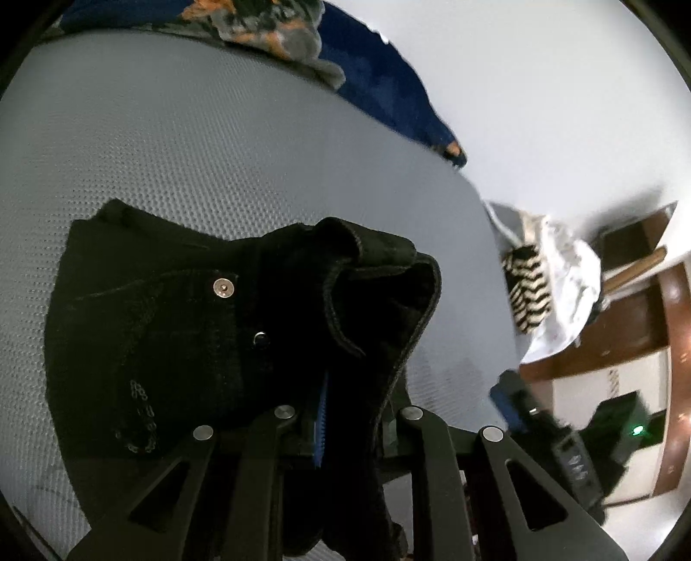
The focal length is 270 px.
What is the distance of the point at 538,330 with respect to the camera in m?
0.872

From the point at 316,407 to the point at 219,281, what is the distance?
9.0 cm

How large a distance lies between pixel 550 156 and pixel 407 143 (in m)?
0.542

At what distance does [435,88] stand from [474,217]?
0.302 m

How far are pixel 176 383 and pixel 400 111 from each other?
0.491m

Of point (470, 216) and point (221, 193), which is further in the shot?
point (470, 216)

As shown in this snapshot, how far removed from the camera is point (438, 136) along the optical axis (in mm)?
454

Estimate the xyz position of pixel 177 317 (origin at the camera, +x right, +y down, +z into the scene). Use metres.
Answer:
(-0.085, 0.012, 0.115)

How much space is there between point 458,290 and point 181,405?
1.225ft

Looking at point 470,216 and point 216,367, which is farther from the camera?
point 470,216

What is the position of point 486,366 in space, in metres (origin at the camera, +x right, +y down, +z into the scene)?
(0.222, 0.116, 0.372)

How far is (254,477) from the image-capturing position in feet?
0.152

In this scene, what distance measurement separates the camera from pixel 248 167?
0.209 metres

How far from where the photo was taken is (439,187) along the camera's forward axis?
449mm

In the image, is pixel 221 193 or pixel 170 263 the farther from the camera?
pixel 221 193

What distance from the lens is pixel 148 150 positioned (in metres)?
0.150

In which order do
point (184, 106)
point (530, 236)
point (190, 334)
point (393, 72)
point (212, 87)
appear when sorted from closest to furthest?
point (190, 334) < point (184, 106) < point (212, 87) < point (393, 72) < point (530, 236)

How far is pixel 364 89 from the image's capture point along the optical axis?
1.077 feet

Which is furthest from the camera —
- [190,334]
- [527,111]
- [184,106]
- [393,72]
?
[527,111]

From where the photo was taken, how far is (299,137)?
0.861 ft

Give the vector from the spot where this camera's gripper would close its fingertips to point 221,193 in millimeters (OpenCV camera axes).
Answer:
(-100, -116, 55)

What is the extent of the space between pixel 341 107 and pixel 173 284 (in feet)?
1.206

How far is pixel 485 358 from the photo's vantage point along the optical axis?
1.237ft

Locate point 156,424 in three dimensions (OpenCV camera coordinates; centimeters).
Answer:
(-9.1, 6.2, 9.2)

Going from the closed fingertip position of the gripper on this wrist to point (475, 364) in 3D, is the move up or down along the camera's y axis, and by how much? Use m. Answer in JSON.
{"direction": "down", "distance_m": 0.069}

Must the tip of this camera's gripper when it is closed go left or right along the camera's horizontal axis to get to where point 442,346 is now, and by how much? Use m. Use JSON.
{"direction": "right", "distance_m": 0.117}

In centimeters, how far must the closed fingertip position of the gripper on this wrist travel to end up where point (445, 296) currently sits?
25.1
